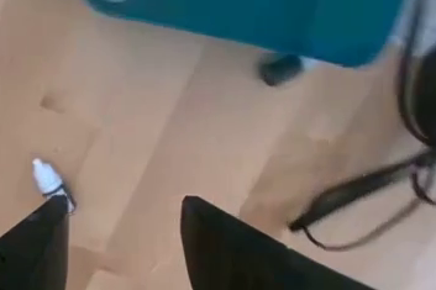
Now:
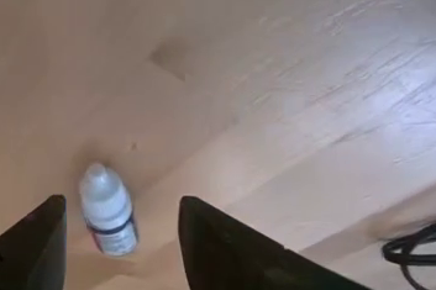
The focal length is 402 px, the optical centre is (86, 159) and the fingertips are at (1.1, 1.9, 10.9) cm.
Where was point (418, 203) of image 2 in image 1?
[280, 171]
